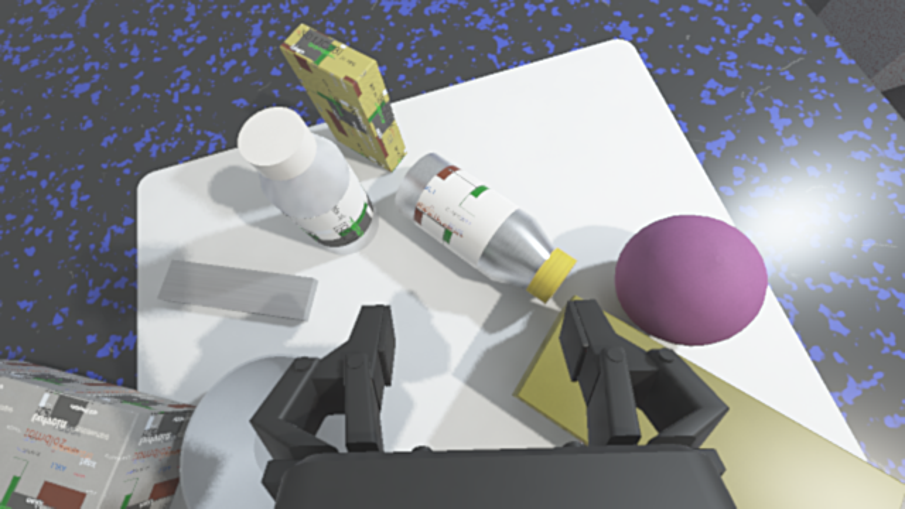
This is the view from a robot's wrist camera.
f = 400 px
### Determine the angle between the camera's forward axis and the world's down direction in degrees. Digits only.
20

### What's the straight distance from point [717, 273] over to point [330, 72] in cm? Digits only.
20

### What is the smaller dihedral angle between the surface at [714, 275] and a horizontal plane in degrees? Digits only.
12

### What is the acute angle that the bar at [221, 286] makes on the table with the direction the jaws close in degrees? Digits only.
10

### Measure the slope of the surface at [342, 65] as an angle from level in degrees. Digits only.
0

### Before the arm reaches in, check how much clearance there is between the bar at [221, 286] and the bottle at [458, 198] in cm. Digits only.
7

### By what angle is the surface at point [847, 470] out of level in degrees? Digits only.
0

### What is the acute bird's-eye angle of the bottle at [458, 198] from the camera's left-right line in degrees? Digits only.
39

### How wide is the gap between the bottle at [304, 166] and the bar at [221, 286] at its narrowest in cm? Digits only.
2

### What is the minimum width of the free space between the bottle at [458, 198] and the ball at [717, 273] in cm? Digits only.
2

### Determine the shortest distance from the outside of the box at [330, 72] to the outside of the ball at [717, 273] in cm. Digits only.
15

